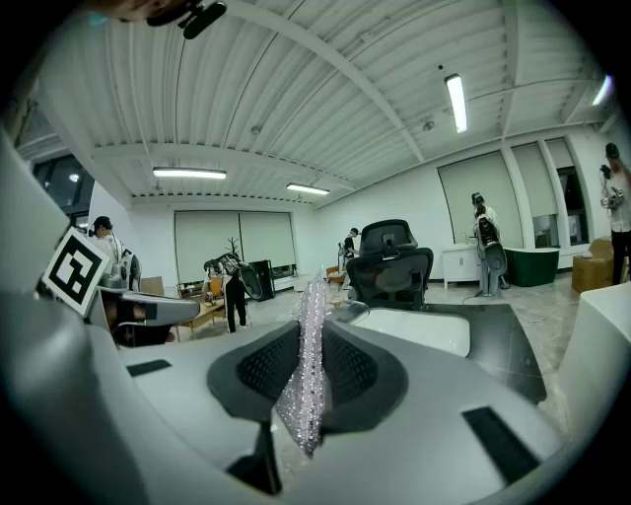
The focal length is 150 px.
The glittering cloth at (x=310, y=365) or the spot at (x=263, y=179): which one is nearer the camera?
glittering cloth at (x=310, y=365)
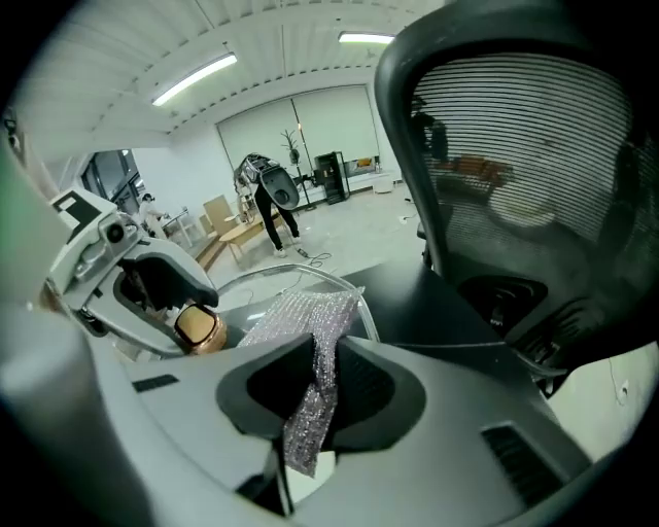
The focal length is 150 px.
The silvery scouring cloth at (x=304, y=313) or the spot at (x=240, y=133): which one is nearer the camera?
silvery scouring cloth at (x=304, y=313)
